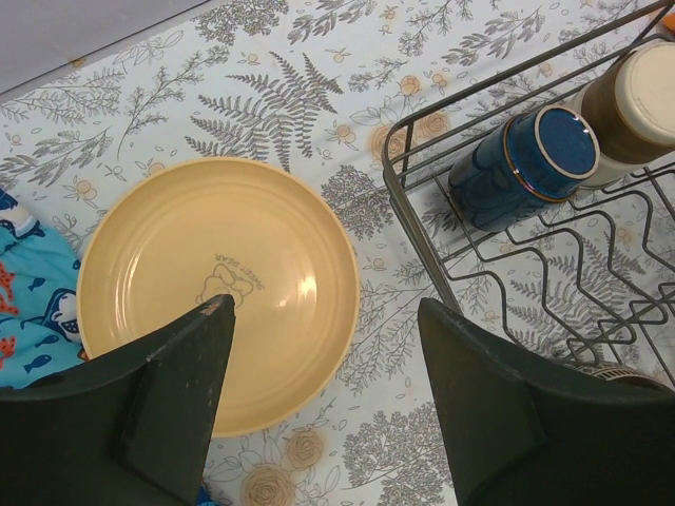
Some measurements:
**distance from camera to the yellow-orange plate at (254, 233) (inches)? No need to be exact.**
13 in

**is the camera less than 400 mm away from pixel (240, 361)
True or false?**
true

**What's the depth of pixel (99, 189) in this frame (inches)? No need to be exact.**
13 in

